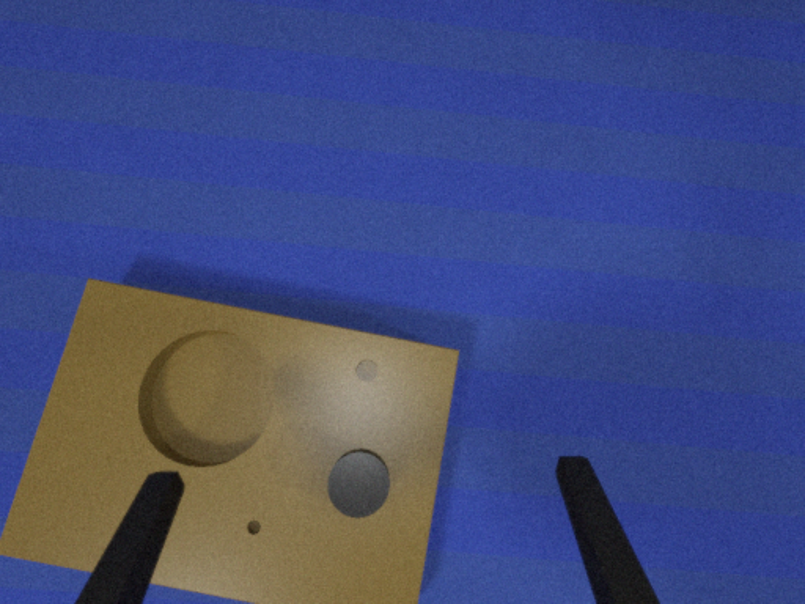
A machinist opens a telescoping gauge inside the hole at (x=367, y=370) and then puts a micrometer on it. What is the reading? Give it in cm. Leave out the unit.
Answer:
0.8
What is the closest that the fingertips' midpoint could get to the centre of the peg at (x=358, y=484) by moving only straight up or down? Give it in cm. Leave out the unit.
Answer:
1.0
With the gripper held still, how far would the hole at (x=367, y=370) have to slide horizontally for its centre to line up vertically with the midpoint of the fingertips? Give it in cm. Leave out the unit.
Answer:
2.8
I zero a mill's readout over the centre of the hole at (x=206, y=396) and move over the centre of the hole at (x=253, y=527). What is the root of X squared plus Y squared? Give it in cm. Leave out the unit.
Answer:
4.7
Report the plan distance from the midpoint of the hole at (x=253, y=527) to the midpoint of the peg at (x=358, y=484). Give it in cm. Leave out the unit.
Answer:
3.9
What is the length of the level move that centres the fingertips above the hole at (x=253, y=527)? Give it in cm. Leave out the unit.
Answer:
4.7
